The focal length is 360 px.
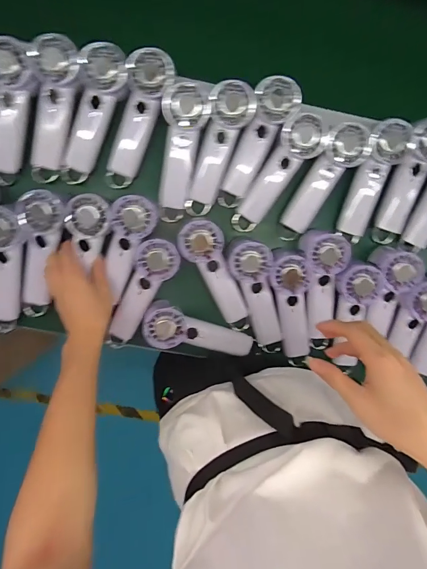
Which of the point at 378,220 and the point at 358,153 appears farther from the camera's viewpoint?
the point at 378,220

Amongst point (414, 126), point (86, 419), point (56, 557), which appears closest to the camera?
point (56, 557)

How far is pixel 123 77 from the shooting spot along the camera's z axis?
496 mm

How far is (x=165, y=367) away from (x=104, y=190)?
328 millimetres

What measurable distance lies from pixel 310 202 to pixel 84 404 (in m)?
0.424

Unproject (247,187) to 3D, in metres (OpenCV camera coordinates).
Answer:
(0.052, -0.151, 0.560)

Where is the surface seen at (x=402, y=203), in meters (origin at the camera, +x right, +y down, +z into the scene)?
(0.302, -0.130, 0.571)

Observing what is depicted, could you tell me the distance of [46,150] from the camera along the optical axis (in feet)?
1.776

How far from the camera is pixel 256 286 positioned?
575 millimetres

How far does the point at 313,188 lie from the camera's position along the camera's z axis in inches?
21.76

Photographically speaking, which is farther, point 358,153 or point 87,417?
point 358,153

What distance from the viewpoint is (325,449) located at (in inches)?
13.92

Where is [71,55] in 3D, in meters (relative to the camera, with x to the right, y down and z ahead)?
(-0.192, -0.310, 0.483)

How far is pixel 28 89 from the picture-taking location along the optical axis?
1.658ft

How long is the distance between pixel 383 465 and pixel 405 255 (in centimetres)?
32.0

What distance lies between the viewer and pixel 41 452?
0.395 metres

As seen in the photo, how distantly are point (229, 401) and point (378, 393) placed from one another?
0.183 metres

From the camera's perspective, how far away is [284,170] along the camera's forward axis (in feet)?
1.791

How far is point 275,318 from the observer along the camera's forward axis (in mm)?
585

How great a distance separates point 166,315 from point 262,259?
0.550 ft

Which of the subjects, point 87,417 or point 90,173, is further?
point 90,173

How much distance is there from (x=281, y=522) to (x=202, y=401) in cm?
18.0

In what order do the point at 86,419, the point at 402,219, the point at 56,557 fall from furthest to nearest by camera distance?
the point at 402,219 → the point at 86,419 → the point at 56,557
